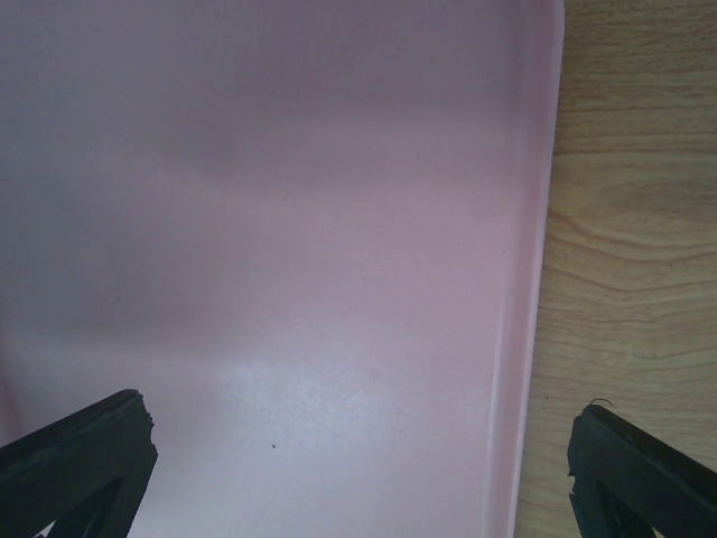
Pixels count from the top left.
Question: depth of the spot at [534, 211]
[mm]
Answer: The z-distance from the camera to the spot at [534, 211] is 143 mm.

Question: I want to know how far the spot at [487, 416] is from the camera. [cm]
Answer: Measured from the camera, the spot at [487, 416] is 16.4 cm away.

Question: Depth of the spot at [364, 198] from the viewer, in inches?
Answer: Measured from the camera, the spot at [364, 198] is 5.9 in away.

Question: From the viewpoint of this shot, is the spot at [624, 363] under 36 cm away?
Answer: yes

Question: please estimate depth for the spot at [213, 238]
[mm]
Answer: Measured from the camera, the spot at [213, 238] is 158 mm away.

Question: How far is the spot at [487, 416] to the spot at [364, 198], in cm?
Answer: distance from the spot at [487, 416] to the spot at [364, 198] is roughly 9.3 cm

